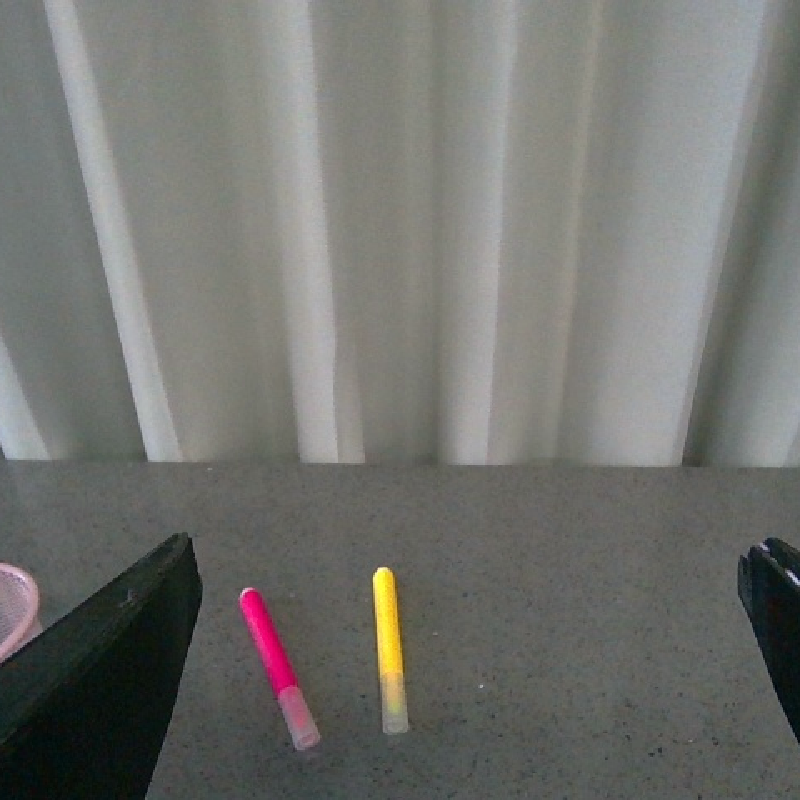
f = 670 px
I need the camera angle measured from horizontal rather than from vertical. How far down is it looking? approximately 29 deg
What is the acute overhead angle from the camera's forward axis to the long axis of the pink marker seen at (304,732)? approximately 26 deg
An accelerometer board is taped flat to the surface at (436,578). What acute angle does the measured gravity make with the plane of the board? approximately 90 deg
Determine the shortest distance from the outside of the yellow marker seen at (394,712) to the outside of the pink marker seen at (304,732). approximately 3.8 cm
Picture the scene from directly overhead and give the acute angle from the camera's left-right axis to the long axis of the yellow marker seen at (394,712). approximately 85 deg
